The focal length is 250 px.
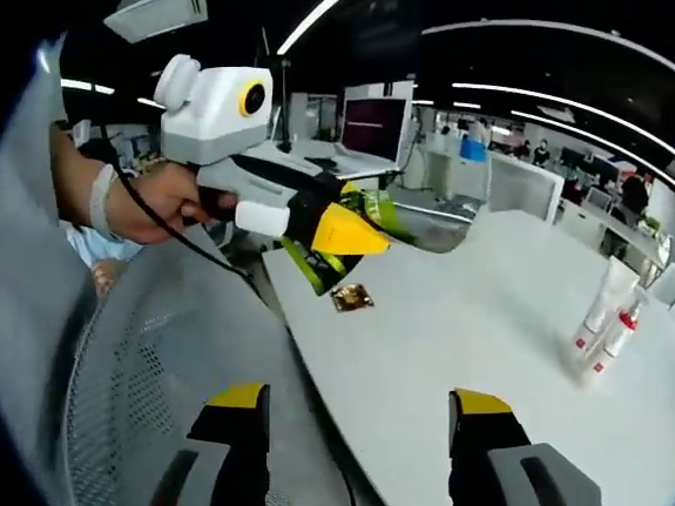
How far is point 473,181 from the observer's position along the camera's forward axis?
251.6 cm

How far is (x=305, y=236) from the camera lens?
14.9 cm

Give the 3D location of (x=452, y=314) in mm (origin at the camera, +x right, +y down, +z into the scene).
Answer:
(188, 98, 366)

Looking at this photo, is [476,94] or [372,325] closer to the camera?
[372,325]

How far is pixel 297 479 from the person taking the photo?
150 mm

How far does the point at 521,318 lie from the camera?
1.117 feet

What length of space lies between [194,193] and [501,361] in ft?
1.316

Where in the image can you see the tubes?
(601, 310)

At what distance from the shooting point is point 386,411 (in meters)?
0.231

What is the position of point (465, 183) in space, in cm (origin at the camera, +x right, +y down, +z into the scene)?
(151.7, -87.1, 263.7)

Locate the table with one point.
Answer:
(483, 323)

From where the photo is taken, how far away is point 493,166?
104.9cm

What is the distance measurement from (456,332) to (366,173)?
0.527 m

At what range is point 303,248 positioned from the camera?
18.0cm

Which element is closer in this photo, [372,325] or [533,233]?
[372,325]

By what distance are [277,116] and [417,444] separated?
4.999 feet

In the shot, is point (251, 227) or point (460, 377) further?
point (460, 377)

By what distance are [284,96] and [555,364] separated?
5.399ft

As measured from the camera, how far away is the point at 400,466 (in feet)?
0.559
